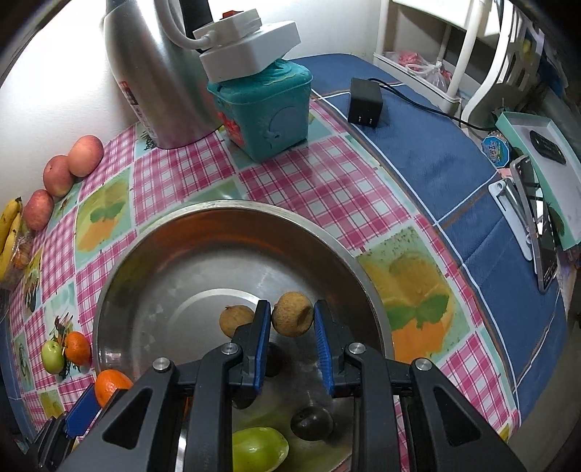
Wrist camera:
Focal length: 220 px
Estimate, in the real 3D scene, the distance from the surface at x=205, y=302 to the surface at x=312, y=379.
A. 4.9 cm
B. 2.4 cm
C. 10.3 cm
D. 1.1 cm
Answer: C
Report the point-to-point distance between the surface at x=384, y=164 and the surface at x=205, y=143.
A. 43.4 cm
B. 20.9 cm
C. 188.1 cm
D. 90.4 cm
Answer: B
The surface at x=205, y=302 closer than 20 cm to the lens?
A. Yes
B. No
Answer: A
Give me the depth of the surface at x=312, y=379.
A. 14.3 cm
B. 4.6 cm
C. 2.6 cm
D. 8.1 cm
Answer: A
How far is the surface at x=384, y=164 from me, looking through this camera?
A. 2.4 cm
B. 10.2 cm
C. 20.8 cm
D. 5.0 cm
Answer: C
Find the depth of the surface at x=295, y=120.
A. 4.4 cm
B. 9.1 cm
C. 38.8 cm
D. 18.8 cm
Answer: D
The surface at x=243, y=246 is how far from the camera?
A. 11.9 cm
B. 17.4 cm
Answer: B
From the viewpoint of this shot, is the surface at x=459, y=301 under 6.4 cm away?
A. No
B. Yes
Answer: A
